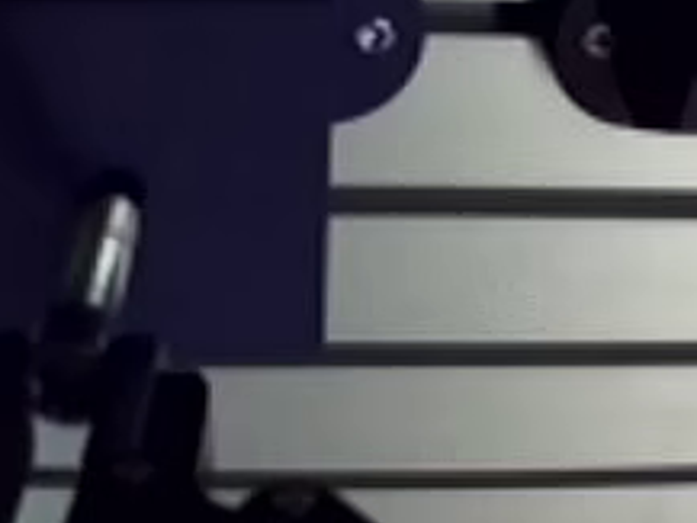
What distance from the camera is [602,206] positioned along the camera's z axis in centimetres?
30.8

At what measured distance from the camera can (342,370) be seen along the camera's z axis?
1.095ft

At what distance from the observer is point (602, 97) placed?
0.272 meters

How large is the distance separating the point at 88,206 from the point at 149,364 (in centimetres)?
4.6

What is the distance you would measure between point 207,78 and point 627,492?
0.742 ft

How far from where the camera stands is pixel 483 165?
0.294 metres

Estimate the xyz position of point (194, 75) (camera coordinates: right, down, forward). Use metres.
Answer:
(-0.025, -0.030, 0.198)

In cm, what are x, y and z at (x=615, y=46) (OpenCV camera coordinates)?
(5.9, -4.7, 26.3)

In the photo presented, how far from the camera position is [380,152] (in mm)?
292

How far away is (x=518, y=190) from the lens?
30.7 cm

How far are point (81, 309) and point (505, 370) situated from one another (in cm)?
18.0

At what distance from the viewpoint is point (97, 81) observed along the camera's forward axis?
0.198 metres

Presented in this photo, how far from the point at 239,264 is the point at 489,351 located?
13.1 cm

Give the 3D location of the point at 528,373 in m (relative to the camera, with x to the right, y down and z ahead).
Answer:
(0.050, 0.031, 0.337)

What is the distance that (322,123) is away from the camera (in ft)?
0.669

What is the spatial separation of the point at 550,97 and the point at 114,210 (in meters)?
0.123

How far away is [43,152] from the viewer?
206 mm
